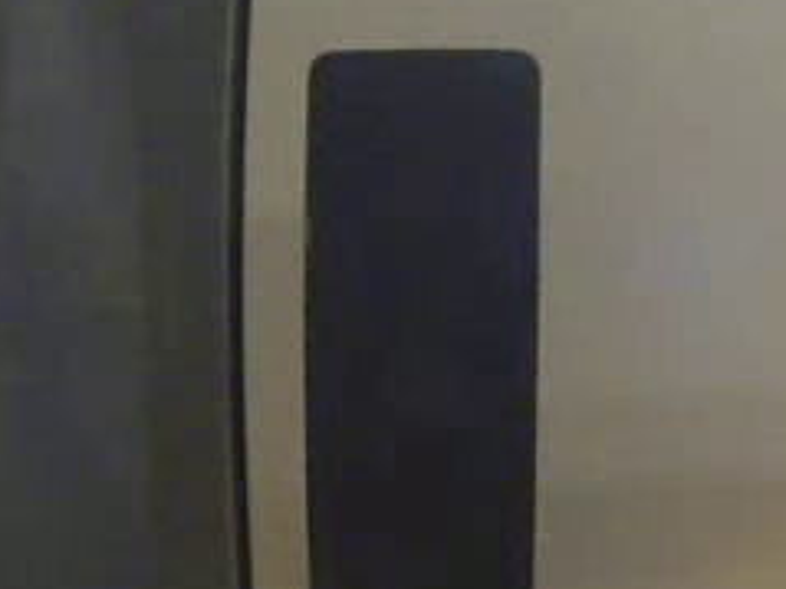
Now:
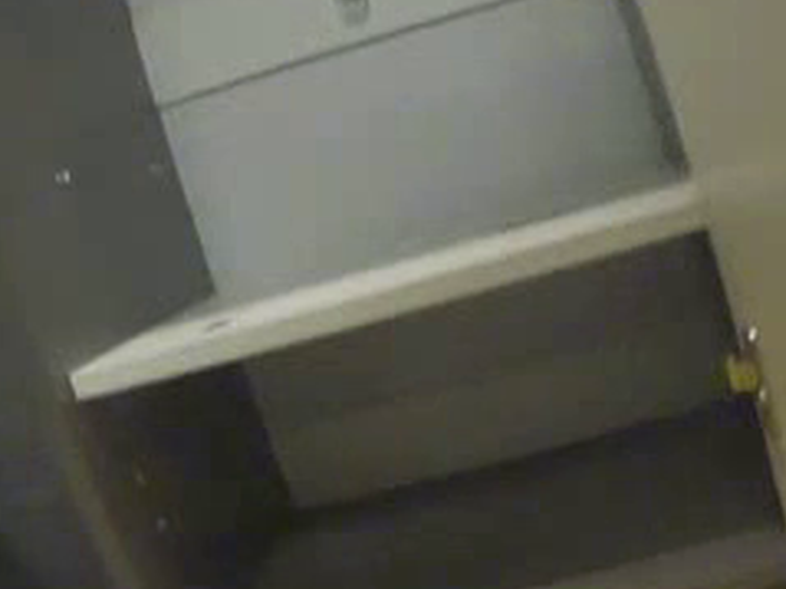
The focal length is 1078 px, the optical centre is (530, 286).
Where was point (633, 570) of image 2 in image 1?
out of view
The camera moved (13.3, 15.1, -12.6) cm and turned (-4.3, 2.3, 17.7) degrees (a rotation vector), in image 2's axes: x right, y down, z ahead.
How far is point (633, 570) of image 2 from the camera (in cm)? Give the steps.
Match in image 1: out of view, so can't triangulate
Depth: about 56.1 cm
